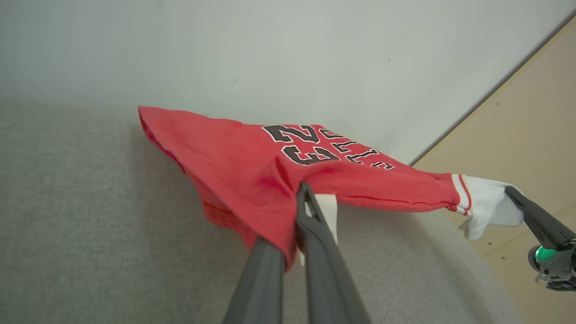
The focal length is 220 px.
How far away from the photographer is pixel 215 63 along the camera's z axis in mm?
410

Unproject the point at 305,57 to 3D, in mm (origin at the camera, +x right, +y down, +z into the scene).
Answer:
(37, -218, 493)

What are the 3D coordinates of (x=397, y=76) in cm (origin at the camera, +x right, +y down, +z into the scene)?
(34.0, -24.8, 69.4)

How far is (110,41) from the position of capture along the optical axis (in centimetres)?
31.2

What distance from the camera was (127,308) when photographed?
102 millimetres

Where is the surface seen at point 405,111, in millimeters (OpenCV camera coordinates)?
(464, -173, 883)

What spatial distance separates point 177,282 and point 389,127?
957 millimetres

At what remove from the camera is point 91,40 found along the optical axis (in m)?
0.300

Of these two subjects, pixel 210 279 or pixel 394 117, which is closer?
pixel 210 279

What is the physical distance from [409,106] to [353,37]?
49.2cm

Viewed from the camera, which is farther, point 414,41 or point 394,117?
point 394,117

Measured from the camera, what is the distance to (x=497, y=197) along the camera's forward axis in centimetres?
25.7

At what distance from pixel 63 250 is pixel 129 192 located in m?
0.049

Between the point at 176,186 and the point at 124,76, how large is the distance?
299 mm

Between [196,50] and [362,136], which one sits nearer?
[196,50]

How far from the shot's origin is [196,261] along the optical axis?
135 millimetres

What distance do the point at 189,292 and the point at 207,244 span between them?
0.032m

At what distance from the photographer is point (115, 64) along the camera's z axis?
0.335m

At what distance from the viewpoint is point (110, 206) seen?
0.441 feet

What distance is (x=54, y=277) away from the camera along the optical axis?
95 millimetres

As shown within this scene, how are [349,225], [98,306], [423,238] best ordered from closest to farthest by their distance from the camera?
1. [98,306]
2. [349,225]
3. [423,238]

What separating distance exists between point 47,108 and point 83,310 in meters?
0.174

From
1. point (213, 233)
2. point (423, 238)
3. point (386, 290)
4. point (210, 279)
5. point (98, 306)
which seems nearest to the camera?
point (98, 306)
